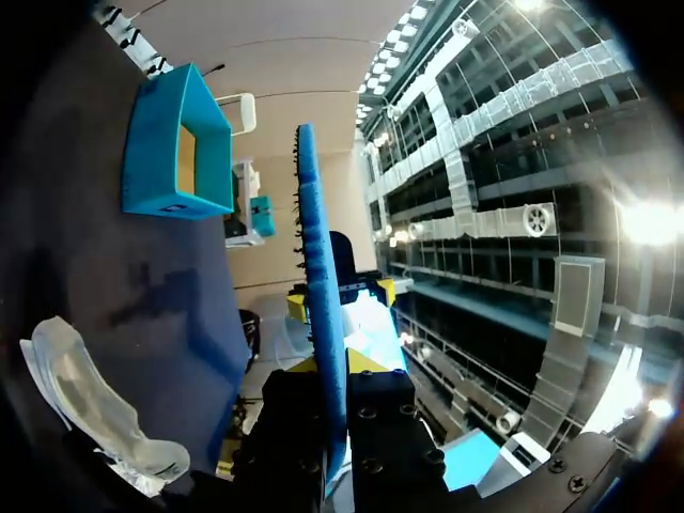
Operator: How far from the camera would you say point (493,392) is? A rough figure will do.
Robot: around 14 feet
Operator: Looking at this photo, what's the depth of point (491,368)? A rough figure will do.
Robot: around 14 feet
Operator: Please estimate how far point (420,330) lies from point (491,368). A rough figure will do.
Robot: around 10 feet
